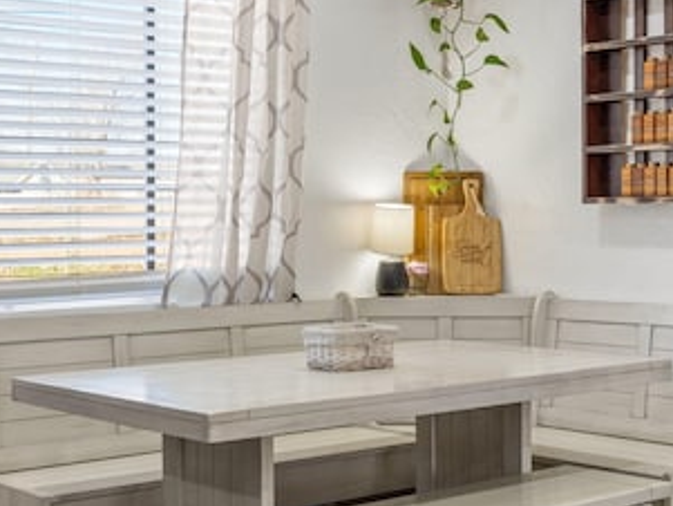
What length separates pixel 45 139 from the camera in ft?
14.1

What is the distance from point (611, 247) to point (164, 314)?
5.21 feet

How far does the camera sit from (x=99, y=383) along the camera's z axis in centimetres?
330

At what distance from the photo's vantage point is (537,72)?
194 inches

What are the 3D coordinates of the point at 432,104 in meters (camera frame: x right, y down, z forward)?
(0.38, -0.59, 5.25)

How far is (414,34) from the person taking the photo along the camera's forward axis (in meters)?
5.23

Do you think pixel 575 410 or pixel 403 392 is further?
pixel 575 410

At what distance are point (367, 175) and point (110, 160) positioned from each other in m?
1.10

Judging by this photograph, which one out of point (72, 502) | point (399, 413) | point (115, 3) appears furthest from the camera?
point (115, 3)

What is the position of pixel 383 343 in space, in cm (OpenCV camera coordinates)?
(13, 24, 358)

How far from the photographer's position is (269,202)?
15.2 ft

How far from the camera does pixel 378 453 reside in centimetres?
441

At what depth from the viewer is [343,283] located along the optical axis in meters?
5.05

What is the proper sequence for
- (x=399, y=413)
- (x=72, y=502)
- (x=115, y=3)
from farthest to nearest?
(x=115, y=3) → (x=72, y=502) → (x=399, y=413)

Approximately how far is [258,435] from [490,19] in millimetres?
2587

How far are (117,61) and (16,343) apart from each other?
101 cm

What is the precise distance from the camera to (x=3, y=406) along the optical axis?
13.2ft

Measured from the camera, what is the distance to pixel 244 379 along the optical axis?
11.2ft

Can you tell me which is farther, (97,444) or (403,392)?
(97,444)

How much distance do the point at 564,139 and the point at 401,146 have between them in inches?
27.0

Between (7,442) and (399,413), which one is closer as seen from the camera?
(399,413)

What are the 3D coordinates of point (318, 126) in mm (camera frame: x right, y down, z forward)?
(-66, -472, 4959)

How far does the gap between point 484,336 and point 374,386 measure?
1672 mm
